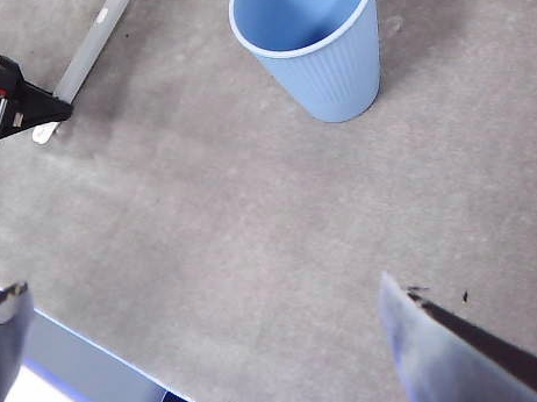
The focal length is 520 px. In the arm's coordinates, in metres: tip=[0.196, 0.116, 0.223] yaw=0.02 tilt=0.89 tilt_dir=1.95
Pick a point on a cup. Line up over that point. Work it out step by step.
Cup: at (302, 5)
Where the gripper would land: (351, 383)
Offset right in the picture ≈ 0.006 m (measured in the arm's xy plane; from this camera angle, the point appears left of the landing spot)
Offset up in the picture ≈ 0.231 m
Picture right, in the arm's axes = (cos(yaw), sin(yaw)) = (cos(0.02), sin(0.02)) = (1.000, 0.020)
Picture up, in the arm's axes = (-sin(yaw), cos(yaw)) = (-0.020, 1.000)
Move = offset right × picture right + offset up × picture up = 0.006 × (1.000, 0.020) + 0.231 × (-0.020, 1.000) = (0.001, 0.231) m
Goal = tip + move = (0.196, 0.116) + (0.001, 0.231) = (0.197, 0.347) m
Length of the move = √(0.001² + 0.231²) = 0.231 m
Lined up before the move (within 0.02 m)? 0.231 ≥ 0.02, so no
